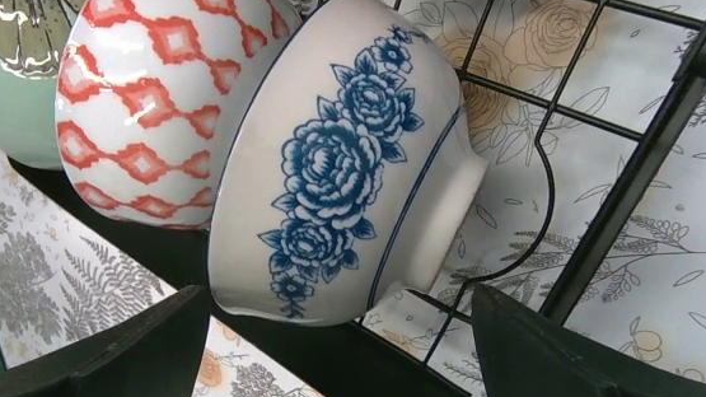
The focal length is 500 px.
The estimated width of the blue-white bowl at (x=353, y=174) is 6.8 centimetres.
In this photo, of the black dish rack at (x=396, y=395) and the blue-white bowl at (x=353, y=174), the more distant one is the black dish rack.
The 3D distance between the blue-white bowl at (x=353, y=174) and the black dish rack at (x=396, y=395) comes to 11.7 centimetres.
